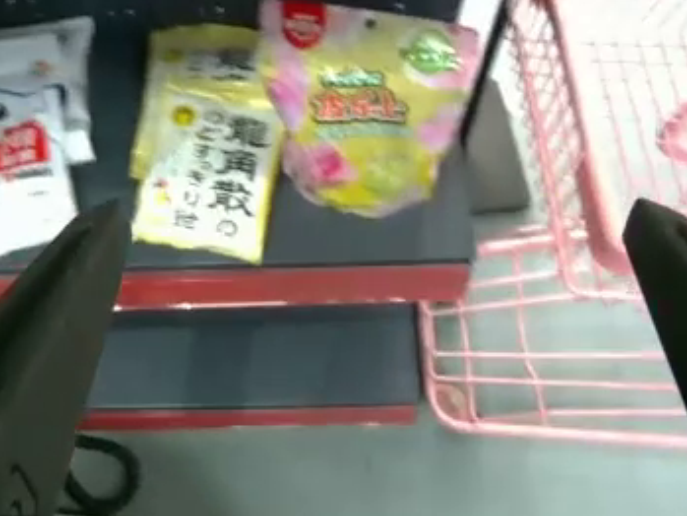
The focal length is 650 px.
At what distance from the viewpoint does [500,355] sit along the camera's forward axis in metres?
1.076

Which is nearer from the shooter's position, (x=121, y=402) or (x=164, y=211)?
(x=164, y=211)

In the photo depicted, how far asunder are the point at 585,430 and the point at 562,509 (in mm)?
132

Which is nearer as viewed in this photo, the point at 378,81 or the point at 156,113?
the point at 378,81

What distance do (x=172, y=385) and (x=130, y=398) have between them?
0.066m

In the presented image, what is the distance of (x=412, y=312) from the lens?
3.494ft

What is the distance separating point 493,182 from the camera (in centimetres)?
131.1

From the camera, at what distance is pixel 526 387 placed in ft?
3.553

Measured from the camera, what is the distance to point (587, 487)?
106.9cm

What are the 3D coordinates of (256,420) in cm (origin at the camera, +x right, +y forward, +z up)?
(-13.8, 101.8, -25.5)

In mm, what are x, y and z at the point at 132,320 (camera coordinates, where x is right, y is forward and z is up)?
(-338, 1024, -99)

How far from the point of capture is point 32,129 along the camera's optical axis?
0.623 metres

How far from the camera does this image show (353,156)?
59.0 cm

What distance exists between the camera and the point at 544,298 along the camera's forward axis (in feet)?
3.698

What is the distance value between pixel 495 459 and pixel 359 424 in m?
0.230

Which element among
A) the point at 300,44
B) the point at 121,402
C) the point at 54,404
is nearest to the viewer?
the point at 54,404

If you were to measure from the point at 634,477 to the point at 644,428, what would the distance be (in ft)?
0.270
